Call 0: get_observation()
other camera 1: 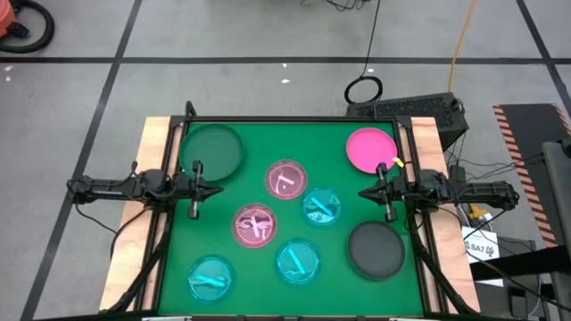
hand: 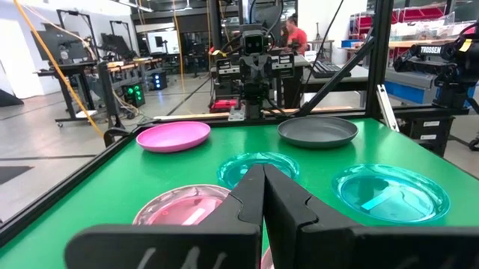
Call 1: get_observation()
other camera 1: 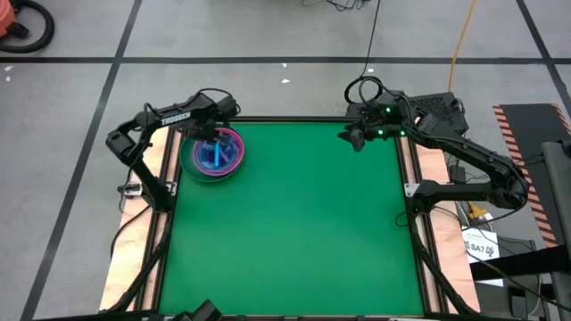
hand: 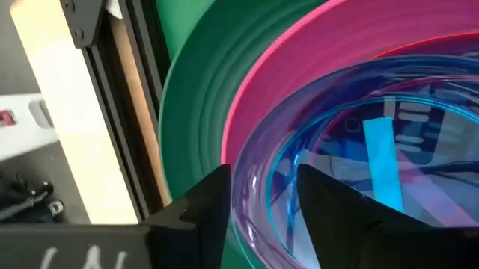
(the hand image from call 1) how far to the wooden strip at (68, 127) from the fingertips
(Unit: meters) 0.258
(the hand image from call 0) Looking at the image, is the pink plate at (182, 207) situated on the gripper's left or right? left
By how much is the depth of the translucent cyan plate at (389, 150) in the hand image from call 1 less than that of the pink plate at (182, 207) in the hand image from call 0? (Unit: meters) 0.267
